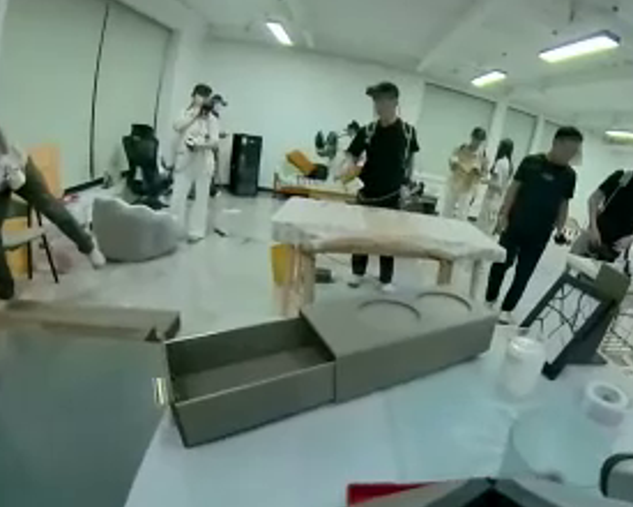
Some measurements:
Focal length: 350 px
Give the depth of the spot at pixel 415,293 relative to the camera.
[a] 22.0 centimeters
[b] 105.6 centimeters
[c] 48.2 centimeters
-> [c]
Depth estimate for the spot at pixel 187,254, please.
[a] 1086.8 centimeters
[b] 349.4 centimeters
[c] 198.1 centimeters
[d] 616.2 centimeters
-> [b]
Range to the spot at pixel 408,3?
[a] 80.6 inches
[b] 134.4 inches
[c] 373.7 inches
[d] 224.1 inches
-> [b]
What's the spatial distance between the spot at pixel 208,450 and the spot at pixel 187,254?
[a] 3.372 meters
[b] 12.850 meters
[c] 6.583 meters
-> [a]
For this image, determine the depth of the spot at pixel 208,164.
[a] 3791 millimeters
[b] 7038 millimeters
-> [a]
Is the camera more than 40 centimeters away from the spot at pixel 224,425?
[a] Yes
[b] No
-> [b]
